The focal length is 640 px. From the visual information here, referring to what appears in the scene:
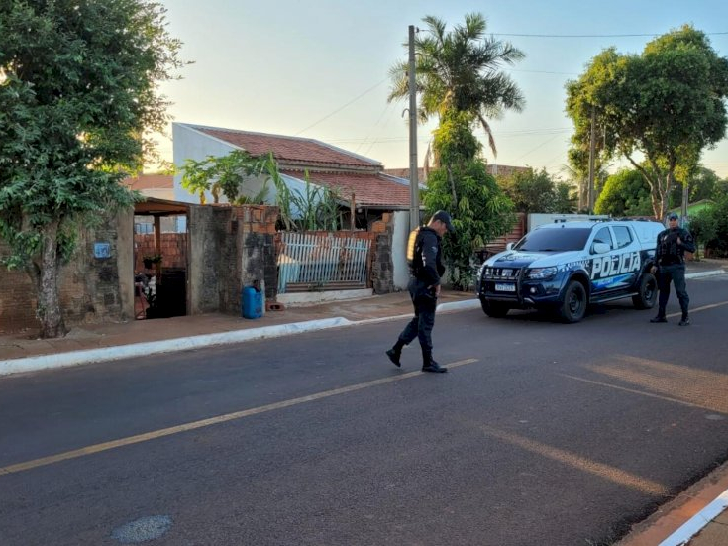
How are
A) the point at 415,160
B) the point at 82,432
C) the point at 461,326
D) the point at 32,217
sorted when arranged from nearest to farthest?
1. the point at 82,432
2. the point at 32,217
3. the point at 461,326
4. the point at 415,160

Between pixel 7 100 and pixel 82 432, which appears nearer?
pixel 82 432

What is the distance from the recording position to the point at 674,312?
40.4 feet

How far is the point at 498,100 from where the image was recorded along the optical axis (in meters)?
24.4

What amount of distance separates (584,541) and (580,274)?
26.9 feet

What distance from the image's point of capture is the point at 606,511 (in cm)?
385

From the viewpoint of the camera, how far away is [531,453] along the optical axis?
15.8 feet

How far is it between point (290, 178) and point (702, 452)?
15.8 metres

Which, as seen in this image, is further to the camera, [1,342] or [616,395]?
[1,342]

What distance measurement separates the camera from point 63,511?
4.04 metres

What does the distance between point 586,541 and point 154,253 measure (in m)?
14.3

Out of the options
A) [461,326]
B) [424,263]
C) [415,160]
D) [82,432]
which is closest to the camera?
[82,432]

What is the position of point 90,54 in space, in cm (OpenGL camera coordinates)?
(-374, 300, -904)

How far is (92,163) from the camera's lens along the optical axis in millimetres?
9480

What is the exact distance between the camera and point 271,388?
691cm

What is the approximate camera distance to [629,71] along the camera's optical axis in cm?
2295

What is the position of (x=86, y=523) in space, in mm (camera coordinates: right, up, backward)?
(-1620, -1468, -3865)

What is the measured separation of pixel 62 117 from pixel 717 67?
25442 mm

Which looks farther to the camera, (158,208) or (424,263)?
(158,208)

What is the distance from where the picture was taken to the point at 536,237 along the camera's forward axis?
12.3 metres

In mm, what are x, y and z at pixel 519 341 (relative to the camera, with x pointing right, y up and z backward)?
(2277, -999, -9324)

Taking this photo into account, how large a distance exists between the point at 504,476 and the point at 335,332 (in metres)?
6.76

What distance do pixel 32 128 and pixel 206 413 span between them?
16.2 feet
